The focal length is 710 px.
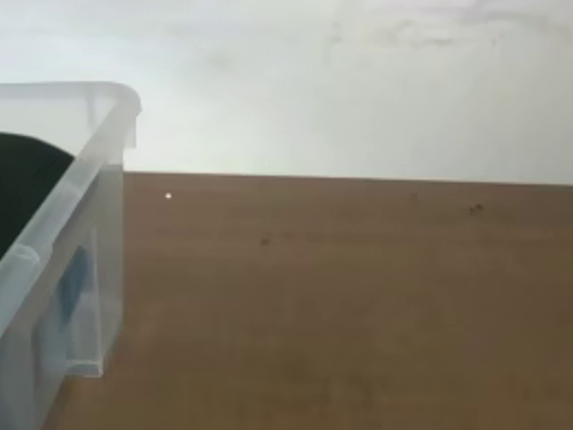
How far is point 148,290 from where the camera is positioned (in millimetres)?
459

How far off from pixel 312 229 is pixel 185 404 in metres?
0.213

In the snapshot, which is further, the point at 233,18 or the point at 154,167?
the point at 154,167

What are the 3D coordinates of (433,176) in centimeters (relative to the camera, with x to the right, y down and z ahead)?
(11.8, -3.0, 62.3)

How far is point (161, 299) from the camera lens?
0.451m

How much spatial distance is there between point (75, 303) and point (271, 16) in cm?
31.1

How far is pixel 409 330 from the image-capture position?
0.434 m

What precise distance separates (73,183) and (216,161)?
1.155 ft

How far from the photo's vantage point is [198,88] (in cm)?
59.6

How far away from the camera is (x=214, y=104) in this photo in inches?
23.67

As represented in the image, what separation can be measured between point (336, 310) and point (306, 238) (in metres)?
0.096

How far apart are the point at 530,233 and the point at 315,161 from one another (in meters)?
0.177

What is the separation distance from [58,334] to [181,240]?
20.6cm

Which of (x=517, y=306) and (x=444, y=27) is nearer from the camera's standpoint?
(x=517, y=306)

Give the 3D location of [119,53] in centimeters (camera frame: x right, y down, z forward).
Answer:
(-13.9, -13.3, 58.5)

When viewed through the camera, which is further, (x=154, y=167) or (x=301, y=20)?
(x=154, y=167)

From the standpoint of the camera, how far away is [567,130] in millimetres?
601

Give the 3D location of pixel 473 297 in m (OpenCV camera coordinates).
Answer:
(0.114, 0.053, 0.470)

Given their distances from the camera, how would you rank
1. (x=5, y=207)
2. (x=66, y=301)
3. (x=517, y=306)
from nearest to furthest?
(x=5, y=207) → (x=66, y=301) → (x=517, y=306)

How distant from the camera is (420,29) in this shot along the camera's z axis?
0.570 m

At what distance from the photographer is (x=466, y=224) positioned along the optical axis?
0.557m

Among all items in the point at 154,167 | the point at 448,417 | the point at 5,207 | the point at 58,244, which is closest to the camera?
the point at 58,244

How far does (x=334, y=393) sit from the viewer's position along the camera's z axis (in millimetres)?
378
